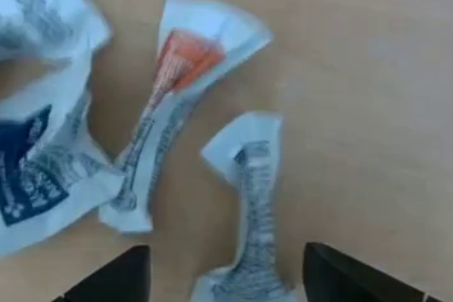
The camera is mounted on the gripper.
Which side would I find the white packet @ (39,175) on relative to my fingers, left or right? left
